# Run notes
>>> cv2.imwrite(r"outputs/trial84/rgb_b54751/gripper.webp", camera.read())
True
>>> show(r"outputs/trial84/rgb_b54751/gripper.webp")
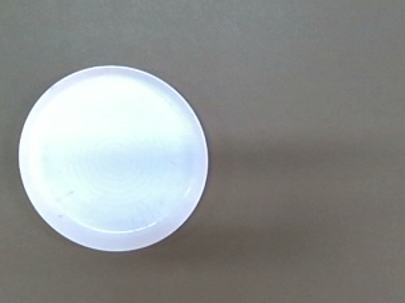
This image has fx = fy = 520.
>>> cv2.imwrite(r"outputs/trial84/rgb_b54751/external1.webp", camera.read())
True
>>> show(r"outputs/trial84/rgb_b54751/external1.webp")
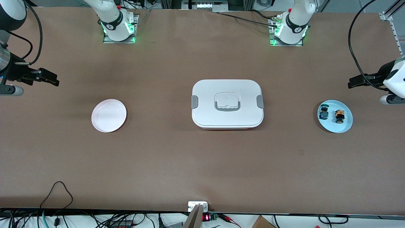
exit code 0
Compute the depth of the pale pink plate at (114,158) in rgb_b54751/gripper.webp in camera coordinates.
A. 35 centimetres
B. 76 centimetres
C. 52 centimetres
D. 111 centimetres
C
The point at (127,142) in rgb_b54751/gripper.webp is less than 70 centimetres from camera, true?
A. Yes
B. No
A
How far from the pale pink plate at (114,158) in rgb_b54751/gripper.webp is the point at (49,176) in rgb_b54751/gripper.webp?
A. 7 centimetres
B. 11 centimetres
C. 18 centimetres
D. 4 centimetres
A
